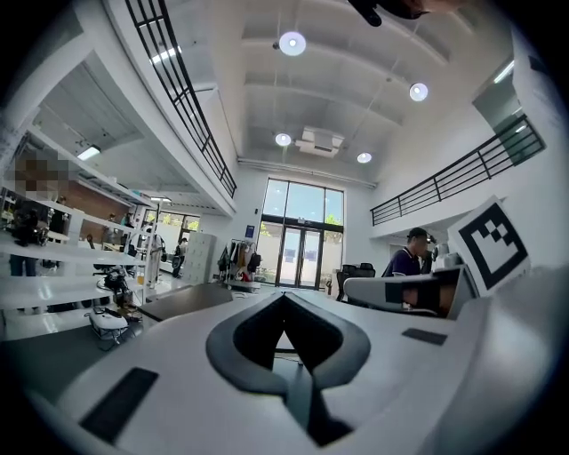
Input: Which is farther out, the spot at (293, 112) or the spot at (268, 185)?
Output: The spot at (268, 185)
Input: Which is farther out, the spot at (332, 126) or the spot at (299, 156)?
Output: The spot at (299, 156)
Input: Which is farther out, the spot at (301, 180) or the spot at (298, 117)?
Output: The spot at (301, 180)
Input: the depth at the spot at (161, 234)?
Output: 4.72m
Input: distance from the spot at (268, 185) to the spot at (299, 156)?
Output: 1.84m
